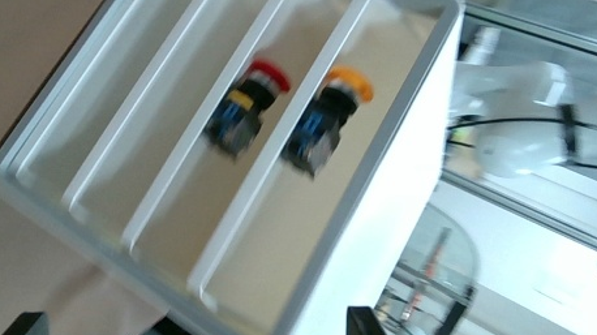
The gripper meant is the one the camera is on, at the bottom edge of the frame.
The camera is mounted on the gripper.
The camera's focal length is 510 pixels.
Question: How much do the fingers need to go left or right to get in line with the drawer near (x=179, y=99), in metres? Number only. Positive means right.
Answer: -0.034

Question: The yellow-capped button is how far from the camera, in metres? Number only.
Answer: 0.352

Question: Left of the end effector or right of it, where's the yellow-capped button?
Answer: right

